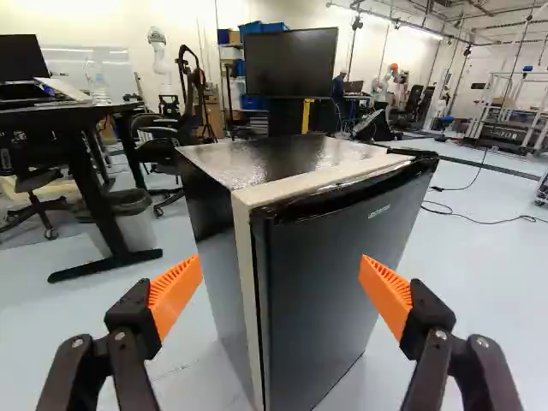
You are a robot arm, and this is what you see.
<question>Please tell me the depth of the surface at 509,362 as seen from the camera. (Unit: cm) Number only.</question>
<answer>78.8</answer>
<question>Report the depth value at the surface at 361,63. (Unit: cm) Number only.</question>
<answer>598.1</answer>
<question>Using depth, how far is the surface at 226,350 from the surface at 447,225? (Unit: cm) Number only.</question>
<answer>191.6</answer>
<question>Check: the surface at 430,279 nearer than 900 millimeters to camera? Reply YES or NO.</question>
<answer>NO</answer>
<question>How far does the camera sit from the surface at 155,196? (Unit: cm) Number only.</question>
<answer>207.0</answer>
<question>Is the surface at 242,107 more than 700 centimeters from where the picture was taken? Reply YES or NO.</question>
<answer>NO</answer>
